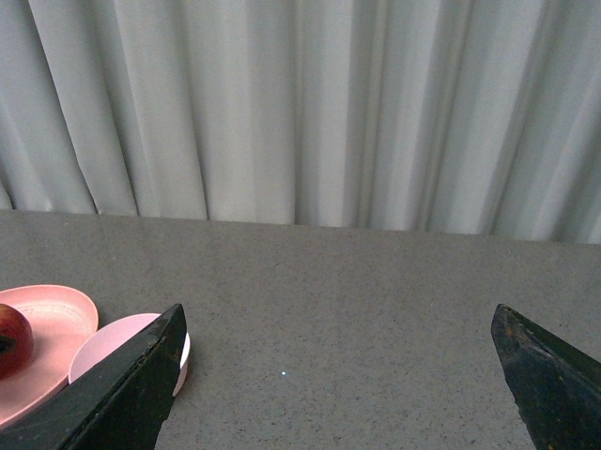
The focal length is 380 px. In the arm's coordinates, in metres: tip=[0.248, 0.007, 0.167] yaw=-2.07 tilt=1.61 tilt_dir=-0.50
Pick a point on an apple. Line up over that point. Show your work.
Apple: pixel (12, 340)
Going straight down, the gripper lands: below the image
Gap right in the image ≈ -0.324 m
Gap up in the image ≈ 0.218 m
Image right, in the arm's axes = (cos(yaw), sin(yaw)) = (cos(-2.07), sin(-2.07)) = (-0.479, -0.878)
Image up, in the arm's axes = (-sin(yaw), cos(yaw)) = (0.878, -0.479)
Move = gap right · image right + gap up · image up = -0.324 · (-0.479, -0.878) + 0.218 · (0.878, -0.479) = (0.347, 0.180) m
Target = tip + move = (0.248, 0.007) + (0.347, 0.180) = (0.595, 0.187) m
Length of the move = √(0.347² + 0.180²) = 0.391 m
Lined up before the move (within 0.02 m)? 0.391 ≥ 0.02, so no
